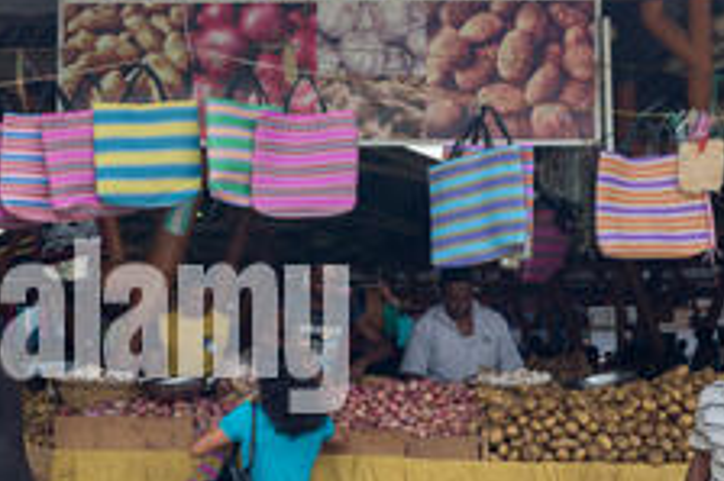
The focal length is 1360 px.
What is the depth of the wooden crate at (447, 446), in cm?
686.3
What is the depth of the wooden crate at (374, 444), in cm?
689.1
